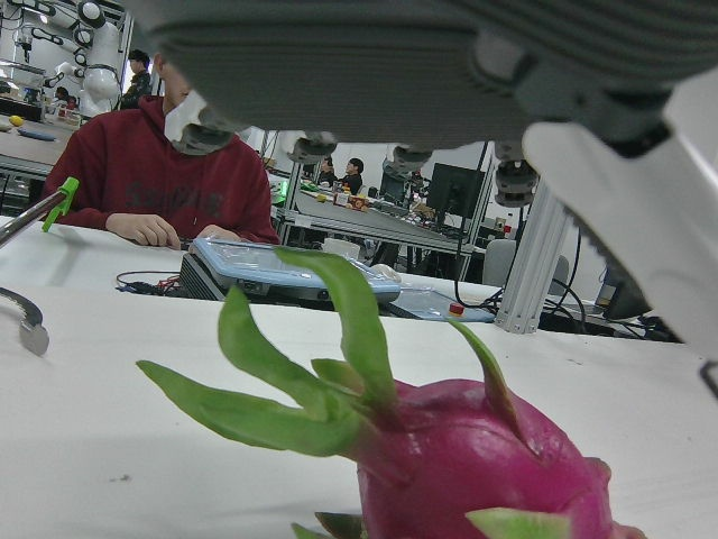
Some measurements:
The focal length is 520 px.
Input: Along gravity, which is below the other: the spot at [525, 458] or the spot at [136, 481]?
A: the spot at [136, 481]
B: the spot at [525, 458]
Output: A: the spot at [136, 481]
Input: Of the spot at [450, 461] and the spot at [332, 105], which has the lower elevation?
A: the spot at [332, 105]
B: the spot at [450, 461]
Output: B: the spot at [450, 461]
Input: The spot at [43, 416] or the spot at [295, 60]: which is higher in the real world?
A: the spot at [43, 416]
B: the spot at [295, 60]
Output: B: the spot at [295, 60]
